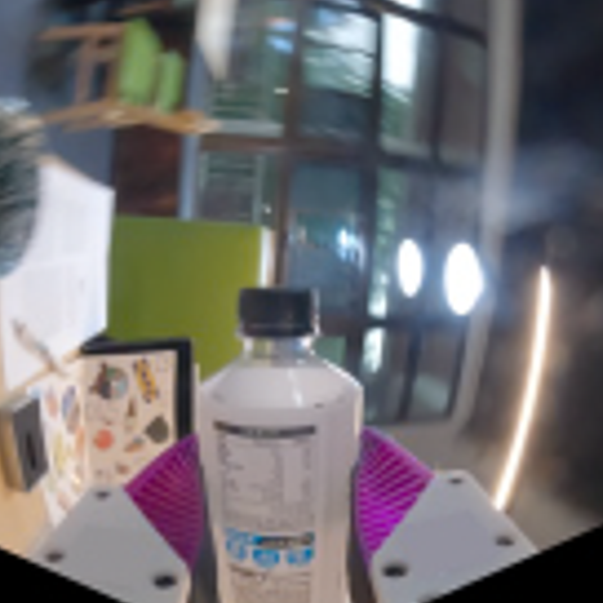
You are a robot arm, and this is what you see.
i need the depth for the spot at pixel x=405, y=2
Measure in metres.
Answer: 2.451 m
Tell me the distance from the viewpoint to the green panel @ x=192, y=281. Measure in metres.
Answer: 1.095 m
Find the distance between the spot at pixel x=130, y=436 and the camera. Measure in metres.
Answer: 0.521 m
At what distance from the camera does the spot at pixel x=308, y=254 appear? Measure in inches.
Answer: 116.9 in
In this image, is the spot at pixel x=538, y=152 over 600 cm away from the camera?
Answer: no
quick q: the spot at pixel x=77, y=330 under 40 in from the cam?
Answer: yes
